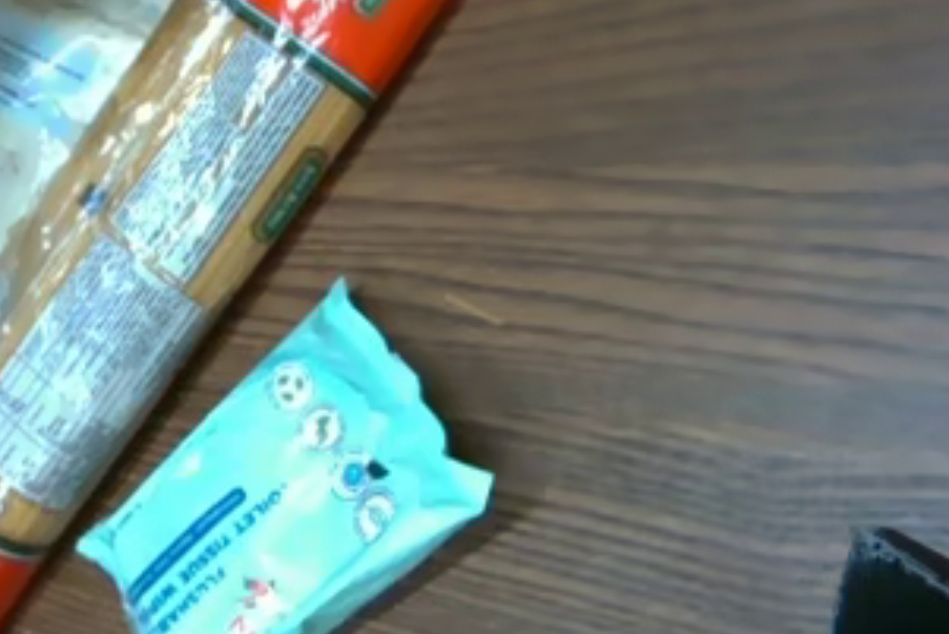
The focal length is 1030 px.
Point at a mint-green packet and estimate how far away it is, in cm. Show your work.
Position in the image: (313, 493)
Opposite edges: (183, 445), (342, 620)
Apparent size = √((342 − 183)² + (620 − 445)²) = 236 px
Real size ≈ 6.6 cm
Depth = focal length × real size ÷ apparent size = 1030 × 6.6 ÷ 236 = 28.8 cm
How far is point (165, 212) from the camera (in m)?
0.322
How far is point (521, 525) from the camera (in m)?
0.270
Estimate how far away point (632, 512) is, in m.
0.257
